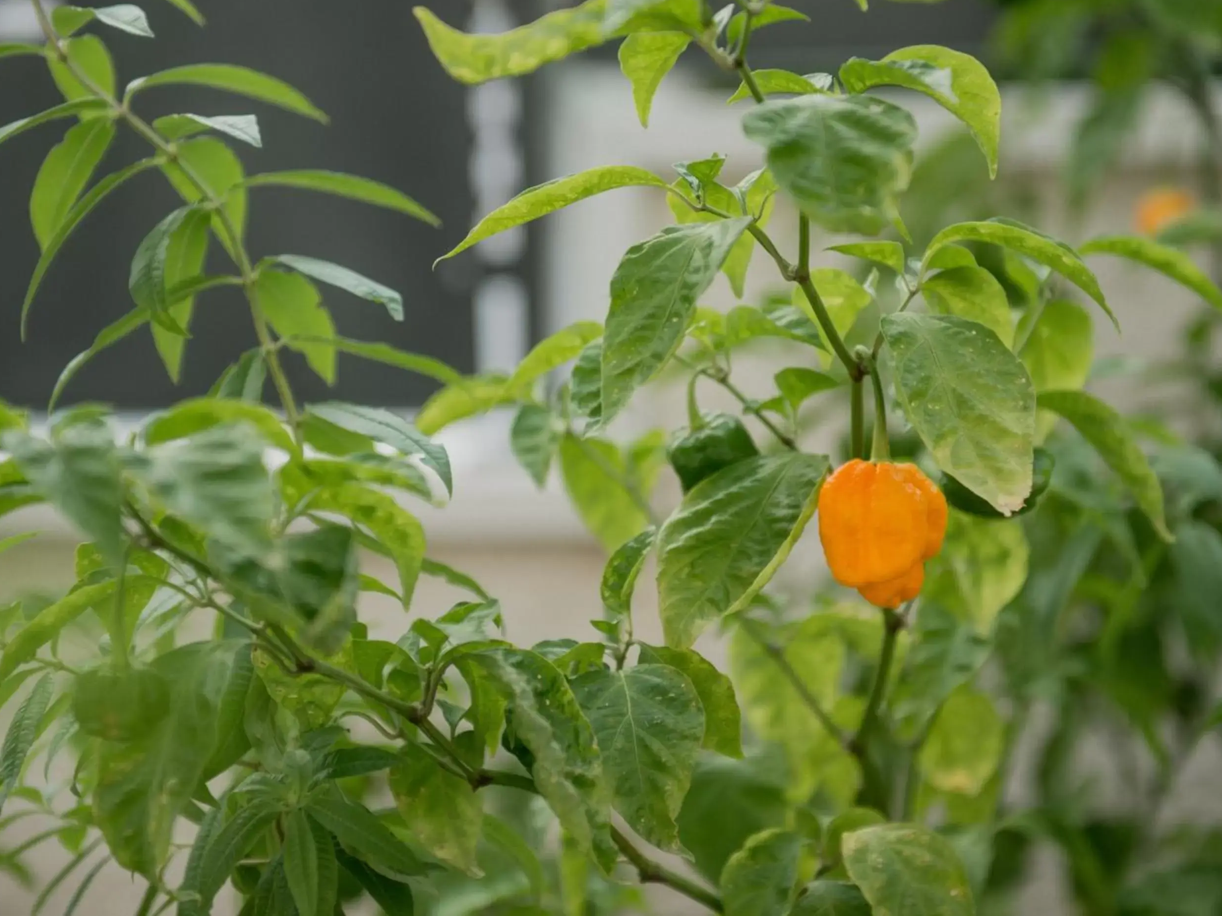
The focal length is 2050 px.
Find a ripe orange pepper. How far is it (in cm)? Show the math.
Pixel: (881, 528)
Endpoints: (874, 462), (890, 608)
Apparent size = sqrt((890 - 874)^2 + (608 - 462)^2) = 147 px
Actual size ≈ 4.5 cm
Depth = focal length * actual size / apparent size = 2050 * 4.5 / 147 = 62.8 cm
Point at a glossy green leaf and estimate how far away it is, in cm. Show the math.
Pixel: (555, 200)
Endpoints: (437, 259), (643, 168)
Apparent size = sqrt((643 - 437)^2 + (259 - 168)^2) = 225 px
Actual size ≈ 7.0 cm
Depth = focal length * actual size / apparent size = 2050 * 7.0 / 225 = 63.8 cm
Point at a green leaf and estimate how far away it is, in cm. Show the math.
Pixel: (164, 755)
Endpoints: (114, 859), (220, 640)
Apparent size = sqrt((220 - 114)^2 + (859 - 640)^2) = 243 px
Actual size ≈ 7.2 cm
Depth = focal length * actual size / apparent size = 2050 * 7.2 / 243 = 60.7 cm
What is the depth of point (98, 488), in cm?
53.5
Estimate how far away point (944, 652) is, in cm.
82.2
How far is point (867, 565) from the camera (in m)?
0.626
